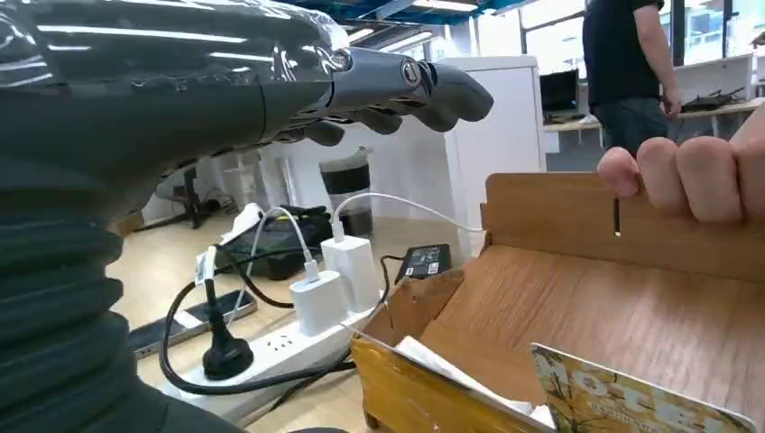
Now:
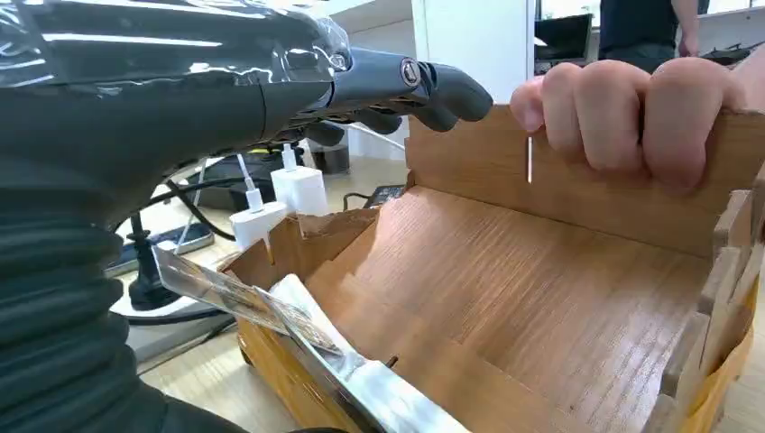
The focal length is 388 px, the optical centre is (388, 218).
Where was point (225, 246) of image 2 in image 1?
[270, 313]
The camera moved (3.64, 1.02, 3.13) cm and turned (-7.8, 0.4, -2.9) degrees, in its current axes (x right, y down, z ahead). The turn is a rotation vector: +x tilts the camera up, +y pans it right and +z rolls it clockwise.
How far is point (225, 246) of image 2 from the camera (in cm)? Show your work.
Same point in image 1: (270, 313)
Lens distortion: small
Without the rotation = (270, 313) rotated by (7.8, -0.4, 2.9) degrees = (266, 253)
Parallax in x = 266 - 225 = 41 px
Pixels from centre = 266 - 388 = -122 px
Depth = (focal length · move right - pixels from centre · move ahead) / parallax = (388 · 3.64 - (-122) · 3.13) / 41 = (1412.32 - (-381.86)) / 41 = 1794.18 / 41 = 43.8 cm
